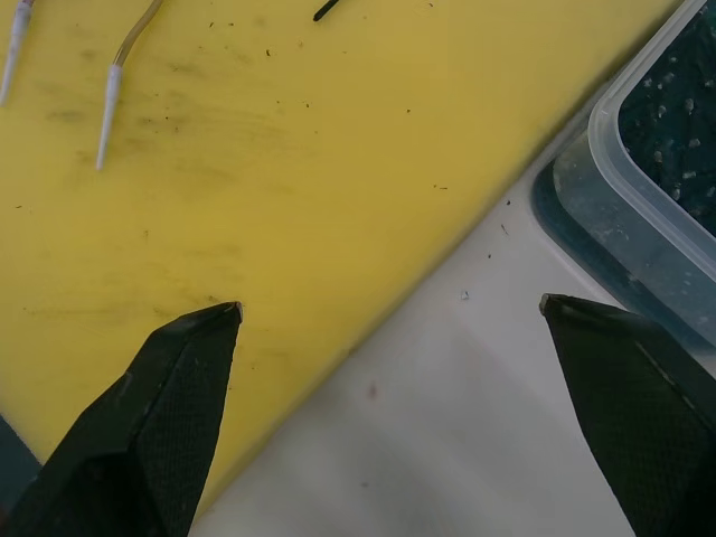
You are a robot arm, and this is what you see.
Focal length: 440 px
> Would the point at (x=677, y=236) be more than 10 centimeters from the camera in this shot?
yes
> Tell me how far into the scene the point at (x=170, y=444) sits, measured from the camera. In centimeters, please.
6.6 centimeters
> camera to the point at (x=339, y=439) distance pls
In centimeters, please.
15.3 centimeters
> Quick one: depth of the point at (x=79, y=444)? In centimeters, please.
5.8 centimeters
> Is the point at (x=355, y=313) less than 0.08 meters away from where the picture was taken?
no
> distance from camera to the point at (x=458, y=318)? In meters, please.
0.175 meters
